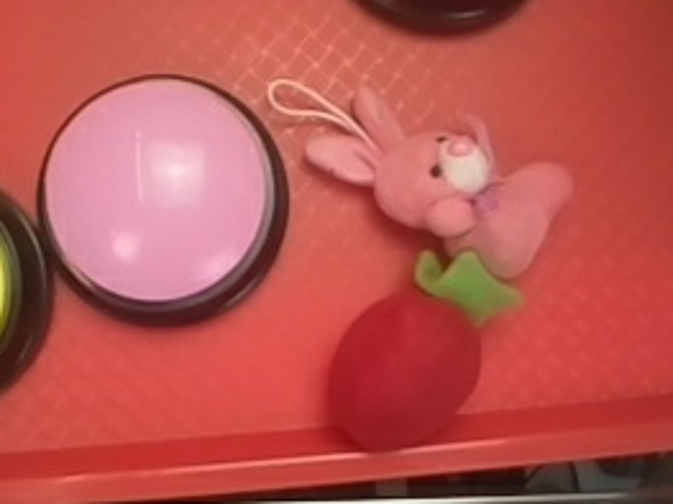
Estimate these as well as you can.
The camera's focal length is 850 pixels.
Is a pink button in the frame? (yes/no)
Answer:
Yes
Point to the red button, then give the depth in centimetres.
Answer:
Not in frame
